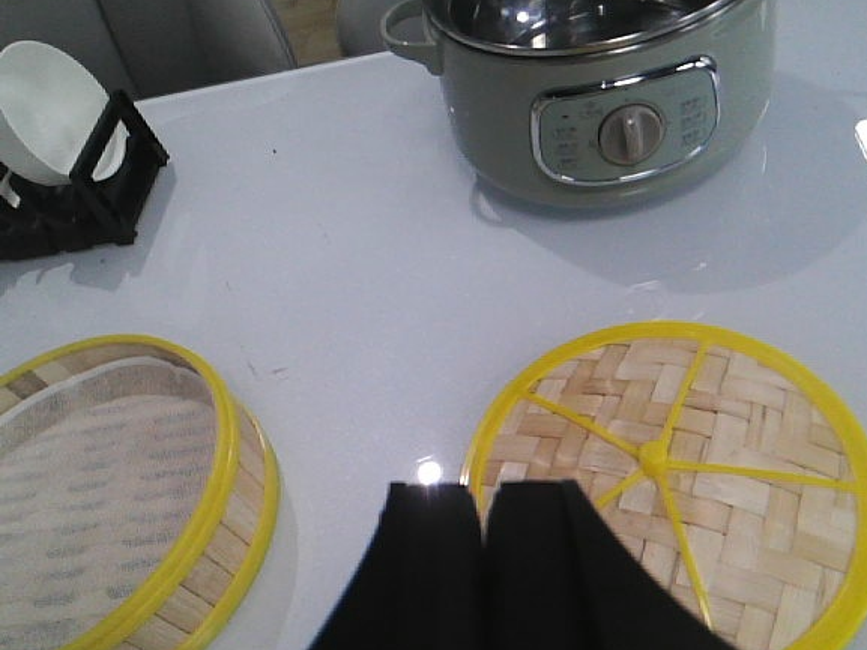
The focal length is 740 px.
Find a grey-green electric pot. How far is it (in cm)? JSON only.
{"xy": [586, 99], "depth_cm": 46.1}
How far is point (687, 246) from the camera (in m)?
0.525
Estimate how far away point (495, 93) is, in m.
0.490
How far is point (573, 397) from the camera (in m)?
0.434
